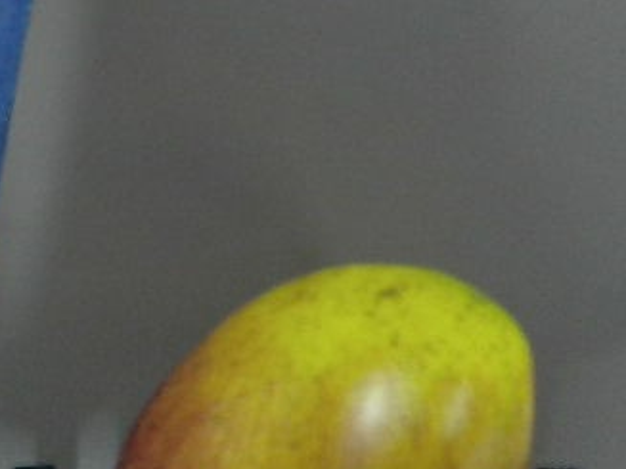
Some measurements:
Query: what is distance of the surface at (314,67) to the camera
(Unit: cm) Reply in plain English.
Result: The surface at (314,67) is at a depth of 16.0 cm.
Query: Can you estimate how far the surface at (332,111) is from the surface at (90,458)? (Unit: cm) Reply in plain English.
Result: The real-world distance between the surface at (90,458) and the surface at (332,111) is approximately 8.0 cm.
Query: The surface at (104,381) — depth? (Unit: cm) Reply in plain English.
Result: The surface at (104,381) sits 16.6 cm from the camera.
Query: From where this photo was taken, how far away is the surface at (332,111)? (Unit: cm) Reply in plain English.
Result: The surface at (332,111) appears at a camera distance of 16.2 cm.
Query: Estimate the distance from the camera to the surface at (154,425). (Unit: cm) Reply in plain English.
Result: The surface at (154,425) appears at a camera distance of 13.5 cm.
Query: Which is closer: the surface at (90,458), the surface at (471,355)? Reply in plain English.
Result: Of the surface at (90,458) and the surface at (471,355), the camera is closer to the surface at (471,355).
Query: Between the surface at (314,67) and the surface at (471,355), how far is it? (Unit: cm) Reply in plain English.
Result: The straight-line distance between the surface at (471,355) and the surface at (314,67) is 5.9 cm.
